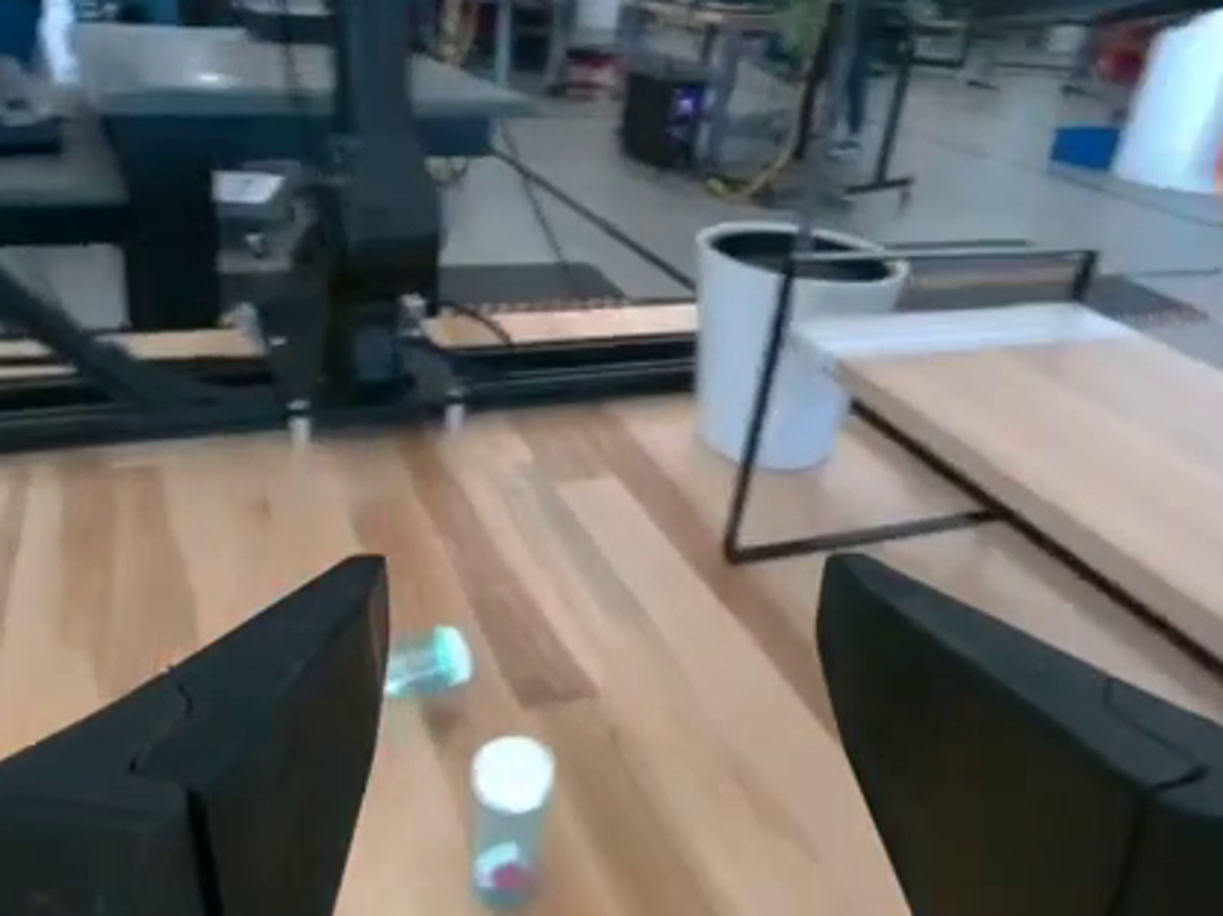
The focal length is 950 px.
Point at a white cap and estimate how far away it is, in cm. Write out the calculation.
Pixel: (517, 761)
Endpoints: (472, 774), (552, 774)
Apparent span = 552 - 472 = 80 px
Physical span ~ 2.7 cm
Depth = focal length * physical span / apparent span = 950 * 2.7 / 80 = 32.1 cm
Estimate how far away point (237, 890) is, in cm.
6.5
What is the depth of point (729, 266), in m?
0.596
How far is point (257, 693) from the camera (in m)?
0.070
